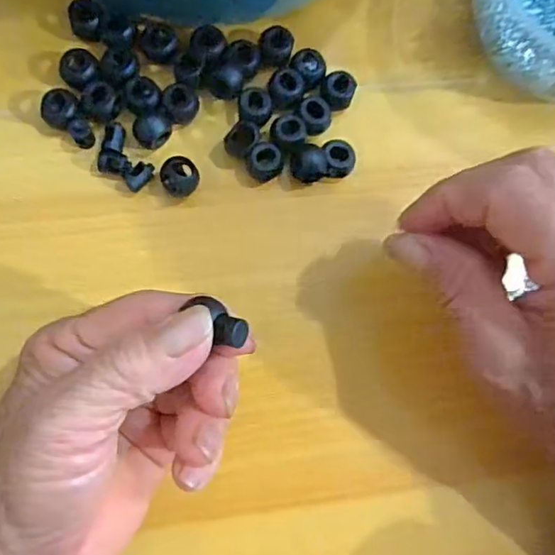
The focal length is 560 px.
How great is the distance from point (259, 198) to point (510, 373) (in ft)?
0.47

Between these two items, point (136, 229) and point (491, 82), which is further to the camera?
point (491, 82)

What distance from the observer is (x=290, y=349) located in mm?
258

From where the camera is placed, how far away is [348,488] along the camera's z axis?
24.8cm

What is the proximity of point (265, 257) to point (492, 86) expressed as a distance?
5.82 inches

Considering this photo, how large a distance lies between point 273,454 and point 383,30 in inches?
8.68

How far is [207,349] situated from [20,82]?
0.598 feet

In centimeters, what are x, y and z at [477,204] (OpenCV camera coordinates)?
(6.7, -2.4, 19.1)

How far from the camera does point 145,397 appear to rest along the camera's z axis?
0.565ft

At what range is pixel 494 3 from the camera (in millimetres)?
284

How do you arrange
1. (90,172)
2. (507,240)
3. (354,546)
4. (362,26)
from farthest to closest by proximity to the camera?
(362,26), (90,172), (354,546), (507,240)

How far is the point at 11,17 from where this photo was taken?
0.28 metres

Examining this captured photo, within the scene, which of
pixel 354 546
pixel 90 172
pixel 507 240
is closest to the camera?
pixel 507 240

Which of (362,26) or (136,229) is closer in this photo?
(136,229)

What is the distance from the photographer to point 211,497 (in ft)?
0.78

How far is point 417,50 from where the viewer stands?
301 mm

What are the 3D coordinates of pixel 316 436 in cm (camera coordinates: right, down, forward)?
(1.8, 7.3, 24.9)

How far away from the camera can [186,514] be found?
237 mm

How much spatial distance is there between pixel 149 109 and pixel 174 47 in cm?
3.5

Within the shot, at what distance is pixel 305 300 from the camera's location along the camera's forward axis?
0.26m

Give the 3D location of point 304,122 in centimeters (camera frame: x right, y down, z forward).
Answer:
(1.3, -7.3, 27.2)

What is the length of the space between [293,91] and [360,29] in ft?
0.18
